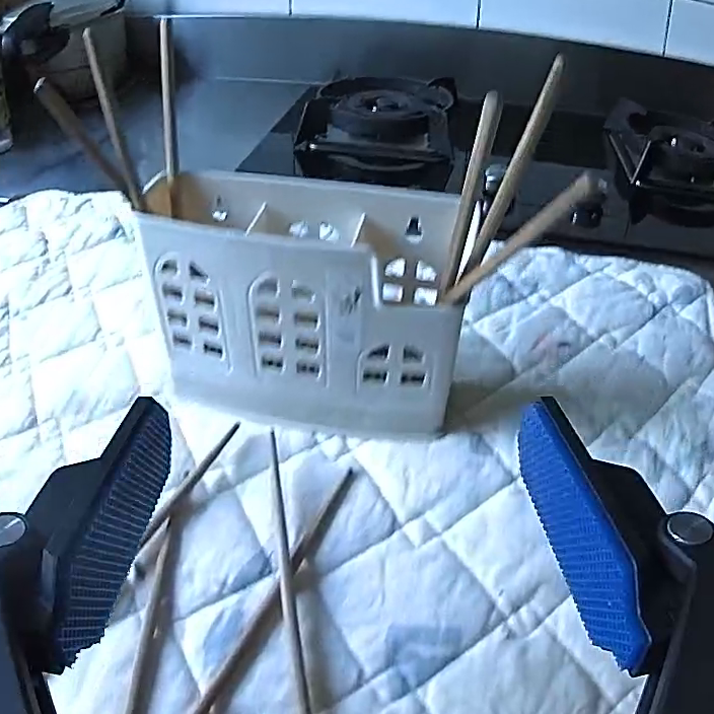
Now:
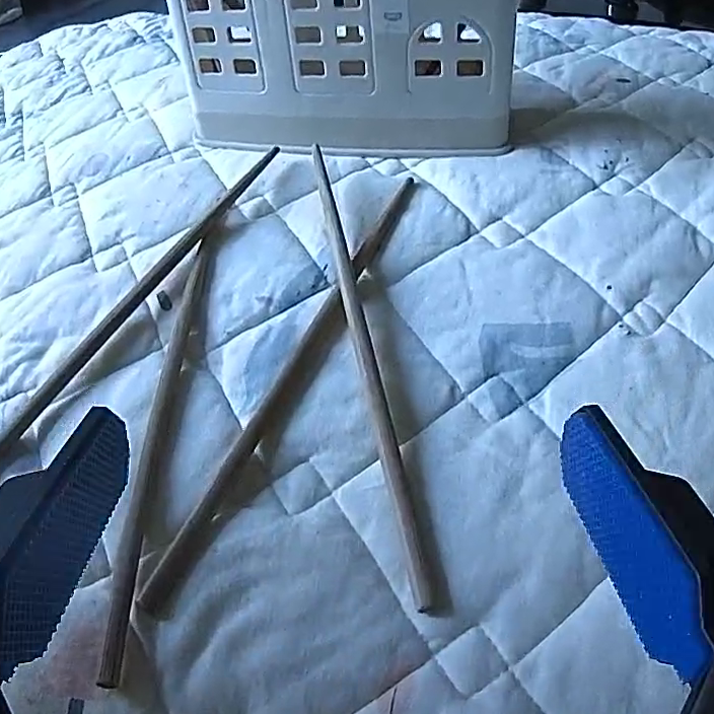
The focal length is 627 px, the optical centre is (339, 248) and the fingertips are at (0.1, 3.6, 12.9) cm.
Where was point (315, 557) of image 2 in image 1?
out of view
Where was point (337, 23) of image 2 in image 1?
[296, 335]
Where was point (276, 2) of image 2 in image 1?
[243, 311]
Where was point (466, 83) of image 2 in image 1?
[408, 389]
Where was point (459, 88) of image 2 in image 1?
[402, 392]
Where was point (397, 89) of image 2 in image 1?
[346, 389]
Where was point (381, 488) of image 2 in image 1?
out of view
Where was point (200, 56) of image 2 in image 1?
[173, 332]
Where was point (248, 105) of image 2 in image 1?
[215, 378]
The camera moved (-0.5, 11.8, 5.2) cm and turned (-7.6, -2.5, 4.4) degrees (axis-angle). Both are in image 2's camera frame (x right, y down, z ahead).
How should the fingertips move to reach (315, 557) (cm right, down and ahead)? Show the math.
Match in image 1: out of view, so can't triangulate
Depth by eye ≈ 17.5 cm
Right of the camera ≈ -0.7 cm
Down from the camera ≈ 9.4 cm
From the fingertips = (right, down, depth) - fingertips = (-0.7, 9.4, 17.5) - (0.1, 3.6, 12.9) = (-0.8, 5.8, 4.6) cm
Would closing now pinch that exact spot? no
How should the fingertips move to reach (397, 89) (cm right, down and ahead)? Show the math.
Match in image 1: (346, 389)
Lens distortion: small
Corrected for the turn = (346, 389) rotated by (7.6, 2.5, -4.4) degrees = (380, 302)
Parallax in y = 302 - 89 = 213 px
Pixels from centre = 302 - 248 = 54 px
Depth = (focal length · move down - pixels from centre · move ahead) / parallax = (627 · 11.8 - 54 · 5.2) / 213 = (7398.6 - 280.8) / 213 = 7117.8 / 213 = 33.4 cm
Right of the camera ≈ 3.2 cm
Down from the camera ≈ -8.7 cm
From the fingertips = (right, down, depth) - fingertips = (3.2, -8.7, 33.4) - (0.1, 3.6, 12.9) = (3.1, -12.3, 20.5) cm
Would closing now pinch that exact spot? no
